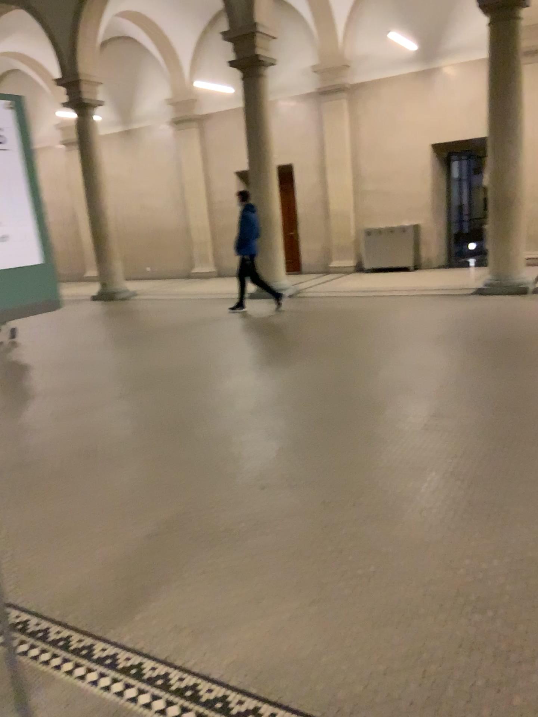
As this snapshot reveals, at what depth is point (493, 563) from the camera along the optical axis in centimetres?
257

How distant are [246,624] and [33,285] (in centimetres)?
173

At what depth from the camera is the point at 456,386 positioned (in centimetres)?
489

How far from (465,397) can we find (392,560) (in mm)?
2262

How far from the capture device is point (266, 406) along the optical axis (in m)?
4.86

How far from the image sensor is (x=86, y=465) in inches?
159

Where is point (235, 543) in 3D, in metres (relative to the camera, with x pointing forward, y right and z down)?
(2.91, -0.16, 0.94)

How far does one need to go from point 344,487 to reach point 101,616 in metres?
1.49

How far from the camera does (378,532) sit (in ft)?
9.51

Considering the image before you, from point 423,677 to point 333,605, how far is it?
1.56ft

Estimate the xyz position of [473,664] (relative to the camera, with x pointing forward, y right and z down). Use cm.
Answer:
(205, 70, 107)

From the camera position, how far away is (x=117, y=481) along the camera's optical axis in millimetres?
3742

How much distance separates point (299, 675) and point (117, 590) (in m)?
0.95

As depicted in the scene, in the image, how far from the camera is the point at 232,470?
12.3 ft

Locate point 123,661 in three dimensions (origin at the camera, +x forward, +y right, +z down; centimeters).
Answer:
(220, -53, 114)

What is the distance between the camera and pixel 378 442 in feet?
13.0

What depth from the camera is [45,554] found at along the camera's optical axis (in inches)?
117
